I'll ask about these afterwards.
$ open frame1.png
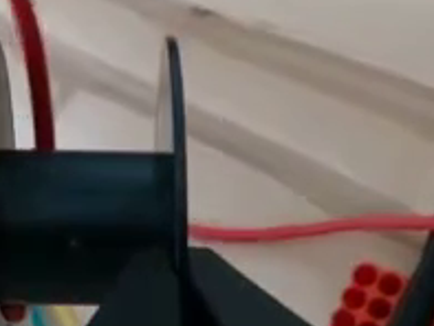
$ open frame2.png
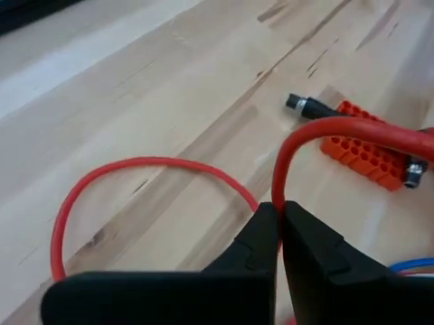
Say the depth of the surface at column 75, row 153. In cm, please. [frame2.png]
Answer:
I'd say 17.6 centimetres.
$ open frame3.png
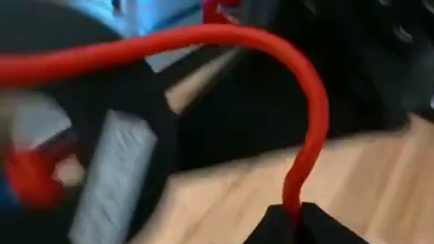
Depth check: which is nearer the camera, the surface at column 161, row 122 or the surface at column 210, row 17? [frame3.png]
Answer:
The surface at column 161, row 122 is nearer.
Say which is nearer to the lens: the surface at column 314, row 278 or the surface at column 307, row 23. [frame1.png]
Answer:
The surface at column 314, row 278 is closer to the camera.
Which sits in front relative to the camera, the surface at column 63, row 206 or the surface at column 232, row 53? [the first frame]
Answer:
I'd say the surface at column 63, row 206.
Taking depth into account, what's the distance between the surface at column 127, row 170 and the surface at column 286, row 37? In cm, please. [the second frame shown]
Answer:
It's about 18.2 centimetres.
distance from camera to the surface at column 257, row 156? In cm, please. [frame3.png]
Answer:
Somewhere near 11.6 centimetres.
